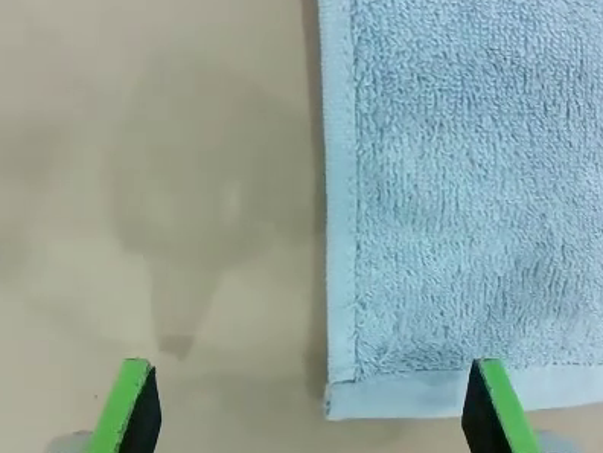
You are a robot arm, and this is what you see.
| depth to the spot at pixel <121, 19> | 12.0 centimetres |
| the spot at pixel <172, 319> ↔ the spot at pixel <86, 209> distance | 3.9 centimetres |
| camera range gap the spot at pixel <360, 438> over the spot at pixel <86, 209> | 2.6 centimetres |
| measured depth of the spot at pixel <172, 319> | 14.9 centimetres |
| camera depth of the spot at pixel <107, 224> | 13.9 centimetres |
